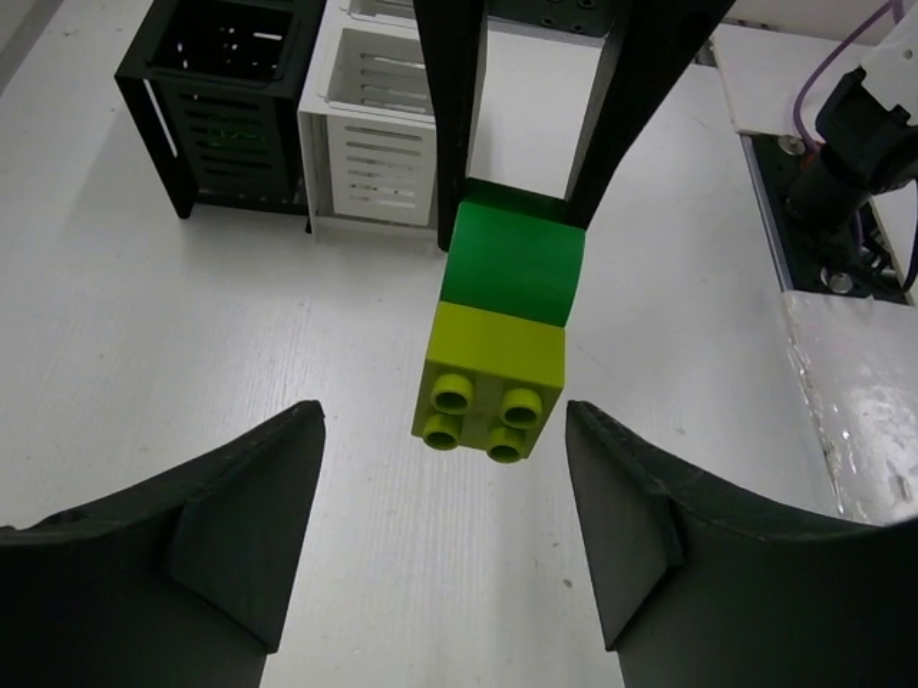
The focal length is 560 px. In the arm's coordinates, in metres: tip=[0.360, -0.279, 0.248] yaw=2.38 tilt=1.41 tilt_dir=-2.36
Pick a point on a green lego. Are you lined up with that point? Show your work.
Green lego: pixel (492, 380)
Going straight down, the gripper lands at: (441, 412)
Error right in the image ≈ 0.009 m
Error up in the image ≈ -0.005 m (measured parallel to the ground, though from here the point appears above the landing spot)
Image right, in the arm's axes = (cos(yaw), sin(yaw)) = (cos(2.38), sin(2.38)) = (-0.724, 0.690)
Image up, in the arm's axes = (-sin(yaw), cos(yaw)) = (-0.690, -0.724)
Move = error right × image right + error up × image up = 0.009 × (-0.724, 0.690) + (-0.005) × (-0.690, -0.724) = (-0.003, 0.010) m
New position = tip + move = (0.360, -0.279) + (-0.003, 0.010) = (0.357, -0.269) m
Distance to move = √((-0.003)² + 0.010²) = 0.010 m
Lined up (within 0.02 m)? 0.010 < 0.02, so yes
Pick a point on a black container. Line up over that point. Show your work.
Black container: pixel (202, 93)
Going straight down, the gripper lands at: (441, 412)
Error right in the image ≈ -0.145 m
Error up in the image ≈ 0.253 m
Image right, in the arm's axes = (cos(yaw), sin(yaw)) = (cos(2.38), sin(2.38)) = (-0.724, 0.690)
Image up, in the arm's axes = (-sin(yaw), cos(yaw)) = (-0.690, -0.724)
Move = error right × image right + error up × image up = -0.145 × (-0.724, 0.690) + 0.253 × (-0.690, -0.724) = (-0.070, -0.283) m
New position = tip + move = (0.360, -0.279) + (-0.070, -0.283) = (0.290, -0.562) m
Distance to move = √((-0.070)² + (-0.283)²) = 0.292 m
Lined up before the move (within 0.02 m)? 0.292 ≥ 0.02, so no
